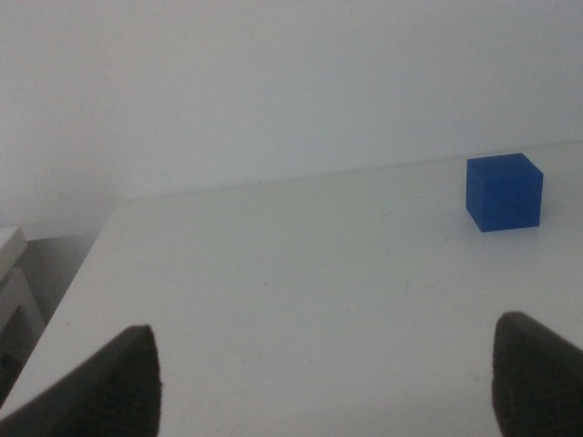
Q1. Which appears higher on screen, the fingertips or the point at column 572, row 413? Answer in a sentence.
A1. In the camera image, the fingertips appear higher than the point at column 572, row 413.

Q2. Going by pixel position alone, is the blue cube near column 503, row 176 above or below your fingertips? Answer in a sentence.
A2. The blue cube near column 503, row 176 appears above the fingertips in the photo.

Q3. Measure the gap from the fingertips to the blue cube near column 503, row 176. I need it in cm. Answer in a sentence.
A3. The fingertips are 39.3 cm from the blue cube near column 503, row 176.

